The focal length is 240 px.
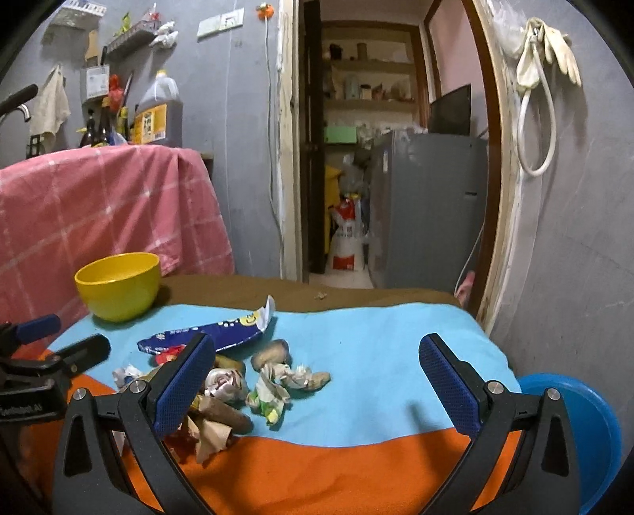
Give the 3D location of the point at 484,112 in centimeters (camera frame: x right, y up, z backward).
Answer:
(79.4, 71.1, -76.4)

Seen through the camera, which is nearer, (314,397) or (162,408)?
(162,408)

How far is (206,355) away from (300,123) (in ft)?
2.417

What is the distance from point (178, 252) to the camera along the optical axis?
468mm

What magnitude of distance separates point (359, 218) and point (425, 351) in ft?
5.048

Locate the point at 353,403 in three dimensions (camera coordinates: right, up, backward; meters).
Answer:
(0.028, -0.100, -0.154)

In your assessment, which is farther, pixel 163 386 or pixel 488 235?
pixel 488 235

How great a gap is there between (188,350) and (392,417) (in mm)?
130

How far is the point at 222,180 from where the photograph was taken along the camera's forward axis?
0.664 meters

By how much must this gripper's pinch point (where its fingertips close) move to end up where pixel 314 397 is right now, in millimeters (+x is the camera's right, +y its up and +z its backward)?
(-2, -67, -39)

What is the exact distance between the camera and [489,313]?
711 mm

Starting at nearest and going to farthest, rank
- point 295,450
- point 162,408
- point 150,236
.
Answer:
point 162,408, point 295,450, point 150,236

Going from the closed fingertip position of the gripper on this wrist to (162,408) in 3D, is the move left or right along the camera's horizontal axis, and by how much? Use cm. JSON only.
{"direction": "left", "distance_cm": 5.1}

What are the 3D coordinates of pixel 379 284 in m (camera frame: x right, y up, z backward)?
(0.342, -0.107, -1.264)

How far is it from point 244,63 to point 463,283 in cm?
125.7

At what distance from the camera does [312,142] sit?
4.461 ft

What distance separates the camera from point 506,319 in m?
0.693

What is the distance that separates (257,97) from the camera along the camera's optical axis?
567mm

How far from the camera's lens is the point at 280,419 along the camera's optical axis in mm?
150

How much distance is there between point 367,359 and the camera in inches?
7.56

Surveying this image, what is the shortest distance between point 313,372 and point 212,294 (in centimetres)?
18.1

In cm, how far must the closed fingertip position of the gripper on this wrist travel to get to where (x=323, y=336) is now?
10.6

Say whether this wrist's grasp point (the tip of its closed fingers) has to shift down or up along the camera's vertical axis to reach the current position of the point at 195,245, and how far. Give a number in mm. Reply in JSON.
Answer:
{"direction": "up", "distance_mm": 83}

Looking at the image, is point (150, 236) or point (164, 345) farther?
point (150, 236)

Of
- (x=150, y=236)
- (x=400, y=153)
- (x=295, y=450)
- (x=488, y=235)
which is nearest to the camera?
(x=295, y=450)

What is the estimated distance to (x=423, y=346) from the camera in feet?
0.338

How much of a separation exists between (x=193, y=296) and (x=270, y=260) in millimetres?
445
